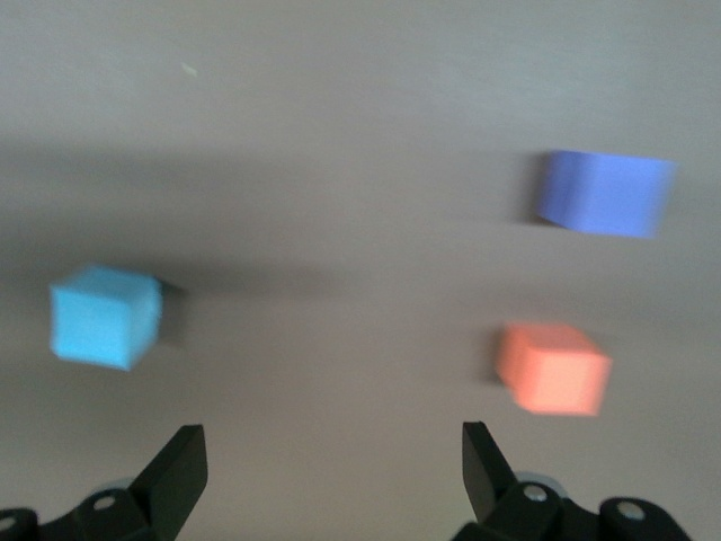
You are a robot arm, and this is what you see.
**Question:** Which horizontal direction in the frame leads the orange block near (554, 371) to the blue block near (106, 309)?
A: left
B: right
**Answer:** A

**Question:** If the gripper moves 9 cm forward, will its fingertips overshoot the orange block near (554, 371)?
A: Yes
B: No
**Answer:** B

